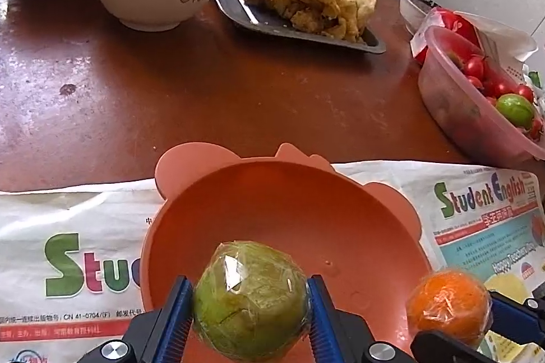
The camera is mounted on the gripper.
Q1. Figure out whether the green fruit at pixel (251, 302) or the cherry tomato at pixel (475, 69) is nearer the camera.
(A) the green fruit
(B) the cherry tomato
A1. (A)

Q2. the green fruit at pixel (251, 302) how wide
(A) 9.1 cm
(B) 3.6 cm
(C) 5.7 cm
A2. (B)

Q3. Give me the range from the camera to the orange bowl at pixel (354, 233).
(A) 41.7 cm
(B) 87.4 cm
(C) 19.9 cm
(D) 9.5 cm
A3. (C)

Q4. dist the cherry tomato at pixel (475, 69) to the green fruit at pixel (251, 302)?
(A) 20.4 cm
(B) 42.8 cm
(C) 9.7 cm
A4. (B)

